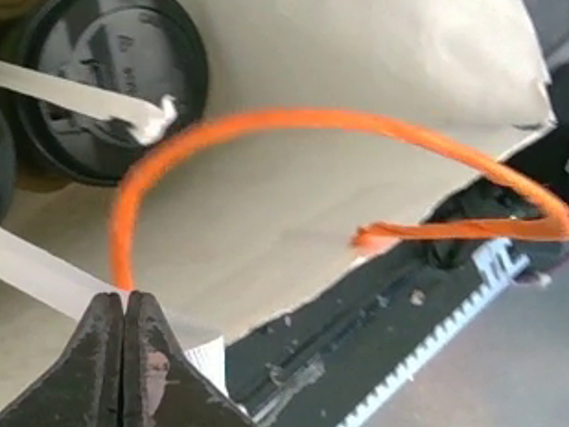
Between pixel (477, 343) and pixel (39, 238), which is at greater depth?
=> Looks like pixel (477, 343).
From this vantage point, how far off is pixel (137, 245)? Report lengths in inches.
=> 12.4 inches from the camera.
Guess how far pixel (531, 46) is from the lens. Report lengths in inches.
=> 9.5 inches from the camera.
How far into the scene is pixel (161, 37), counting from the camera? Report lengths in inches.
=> The camera is 13.0 inches from pixel (161, 37).
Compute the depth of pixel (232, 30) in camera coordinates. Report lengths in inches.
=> Looks like 13.0 inches.
